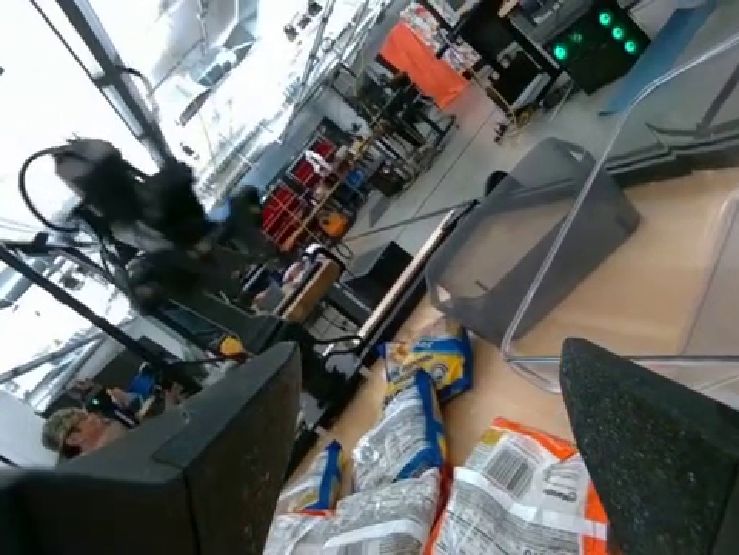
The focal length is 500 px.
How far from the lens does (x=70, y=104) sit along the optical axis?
3979 mm

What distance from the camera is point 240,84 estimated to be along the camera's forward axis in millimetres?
4373

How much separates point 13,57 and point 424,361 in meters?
4.108

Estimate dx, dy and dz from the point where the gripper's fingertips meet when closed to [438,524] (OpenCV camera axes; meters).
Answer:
(0.033, 0.152, 0.231)

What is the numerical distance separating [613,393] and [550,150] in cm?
49.0

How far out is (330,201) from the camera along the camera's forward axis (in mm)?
4614

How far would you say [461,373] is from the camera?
1.622 feet

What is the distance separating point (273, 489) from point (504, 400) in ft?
1.203

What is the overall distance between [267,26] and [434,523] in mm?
4688

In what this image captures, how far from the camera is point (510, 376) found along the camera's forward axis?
43.8cm

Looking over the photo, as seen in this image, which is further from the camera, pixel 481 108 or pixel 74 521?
pixel 481 108

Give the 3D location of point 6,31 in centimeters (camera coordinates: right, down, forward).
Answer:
(-235.6, -159.9, 327.7)

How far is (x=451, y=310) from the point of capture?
1.576ft

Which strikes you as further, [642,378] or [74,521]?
[642,378]

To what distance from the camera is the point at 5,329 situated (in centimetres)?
407.0

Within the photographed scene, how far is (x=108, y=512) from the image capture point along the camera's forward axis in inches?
1.79

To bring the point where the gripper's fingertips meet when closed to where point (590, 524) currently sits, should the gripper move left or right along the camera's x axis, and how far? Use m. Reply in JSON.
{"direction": "right", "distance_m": 0.101}

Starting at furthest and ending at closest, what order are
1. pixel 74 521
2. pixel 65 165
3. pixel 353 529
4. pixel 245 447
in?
pixel 65 165 > pixel 353 529 > pixel 245 447 > pixel 74 521

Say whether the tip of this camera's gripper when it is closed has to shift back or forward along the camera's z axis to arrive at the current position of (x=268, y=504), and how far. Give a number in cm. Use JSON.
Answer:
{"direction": "back", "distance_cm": 2.4}

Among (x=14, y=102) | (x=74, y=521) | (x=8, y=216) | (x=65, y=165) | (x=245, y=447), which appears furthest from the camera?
(x=8, y=216)

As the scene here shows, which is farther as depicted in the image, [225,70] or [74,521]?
[225,70]

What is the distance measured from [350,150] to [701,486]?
15.437ft

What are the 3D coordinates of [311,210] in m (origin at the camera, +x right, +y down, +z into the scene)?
(-0.529, -0.620, 4.610)

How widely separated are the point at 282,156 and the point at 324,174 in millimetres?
407

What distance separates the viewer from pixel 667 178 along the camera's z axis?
1.415 feet

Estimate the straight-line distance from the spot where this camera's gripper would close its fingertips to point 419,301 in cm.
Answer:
71.5

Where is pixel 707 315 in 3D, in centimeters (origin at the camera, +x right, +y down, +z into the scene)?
(21.3, 2.4, 30.3)
